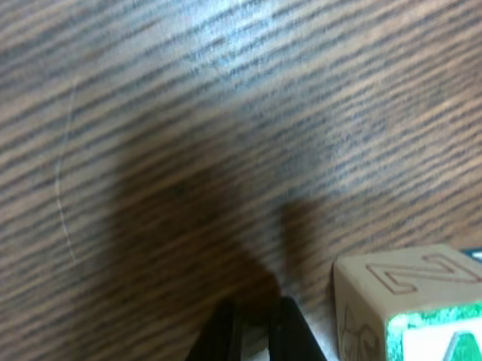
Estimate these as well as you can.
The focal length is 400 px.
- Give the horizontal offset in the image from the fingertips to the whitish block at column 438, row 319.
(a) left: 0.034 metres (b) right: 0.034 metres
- b
